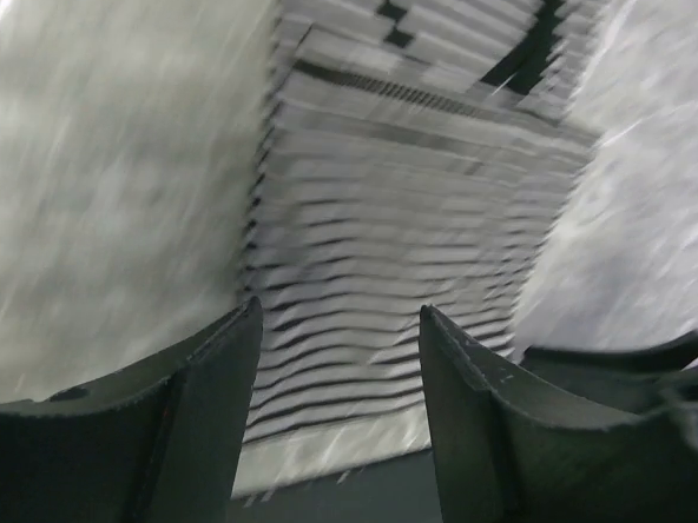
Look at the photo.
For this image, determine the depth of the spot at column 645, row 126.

About 35.8cm

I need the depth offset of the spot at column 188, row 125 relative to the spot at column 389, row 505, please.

About -15.2cm

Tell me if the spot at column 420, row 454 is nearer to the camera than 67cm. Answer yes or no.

Yes

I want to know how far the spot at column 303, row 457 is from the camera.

About 27.1cm

